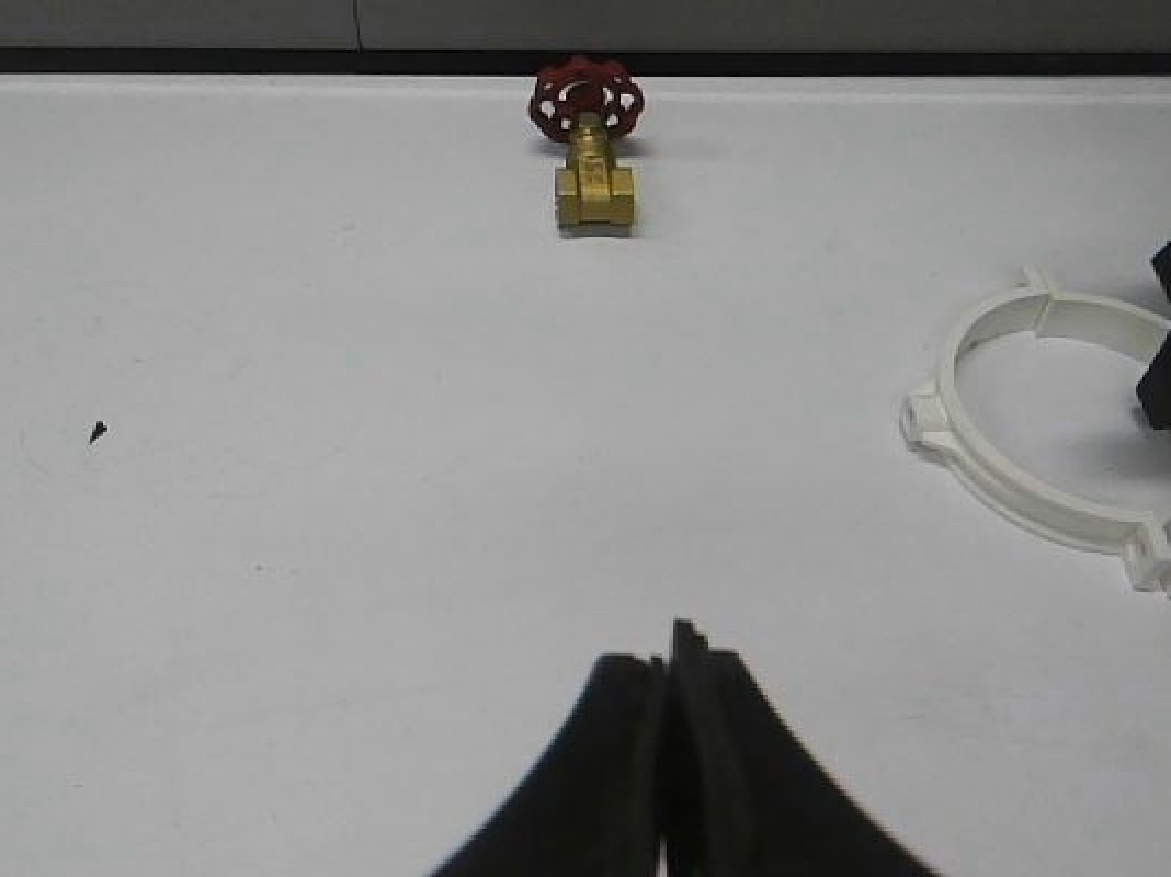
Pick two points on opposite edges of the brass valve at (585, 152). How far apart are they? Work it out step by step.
True size: about 7.4 cm
Edges: (585, 58), (585, 224)
Size in the image = 224 - 58 = 166 px
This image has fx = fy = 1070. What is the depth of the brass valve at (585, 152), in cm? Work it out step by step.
Depth = focal length * true size / size in the image = 1070 * 7.4 / 166 = 47.7 cm
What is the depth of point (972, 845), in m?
0.322
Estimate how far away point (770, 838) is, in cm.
8.0
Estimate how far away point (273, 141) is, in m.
0.506
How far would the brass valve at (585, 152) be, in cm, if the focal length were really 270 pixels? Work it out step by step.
Depth = focal length * true size / size in the image = 270 * 7.4 / 166 = 12.0 cm
